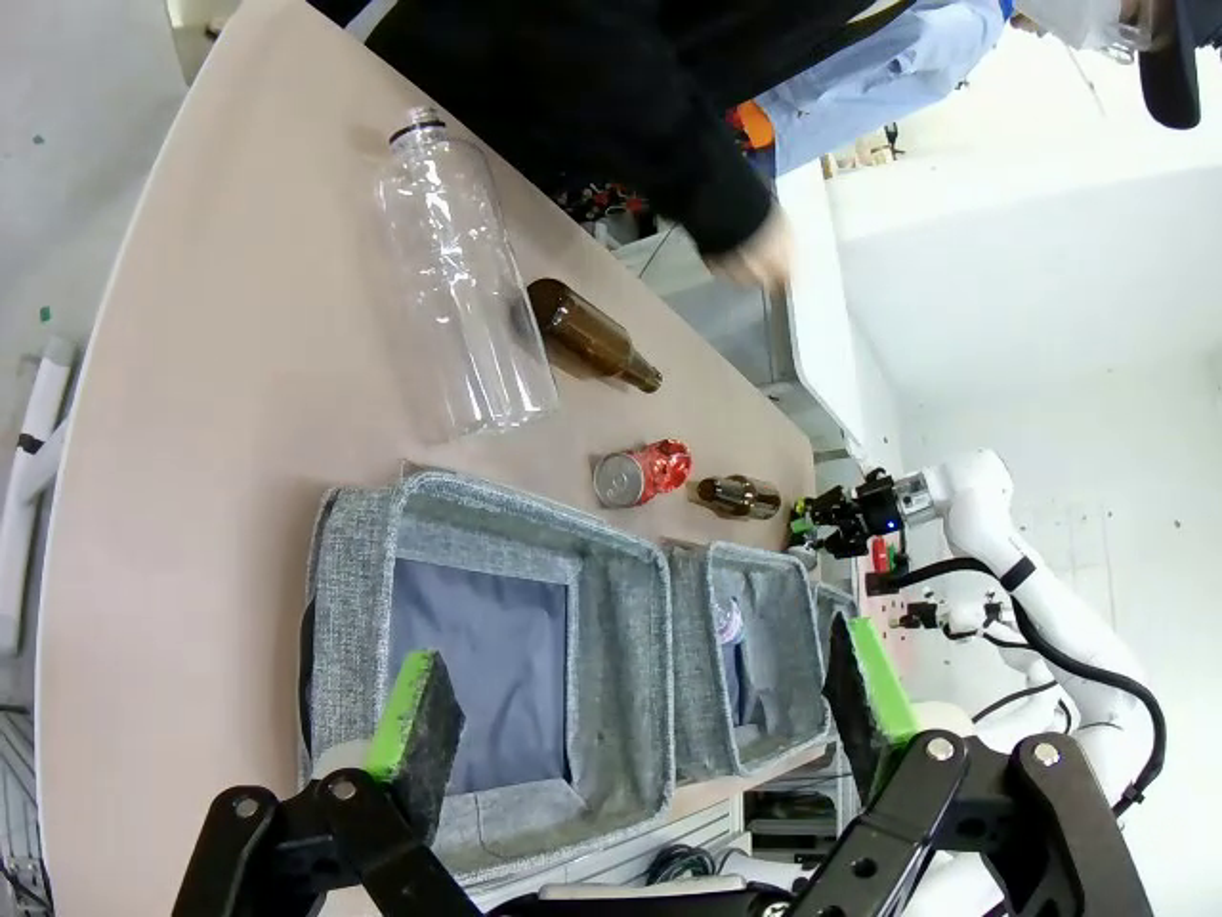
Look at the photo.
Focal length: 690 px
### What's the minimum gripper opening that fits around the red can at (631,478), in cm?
Around 4.5 cm.

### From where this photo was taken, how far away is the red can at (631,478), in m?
Around 0.613 m.

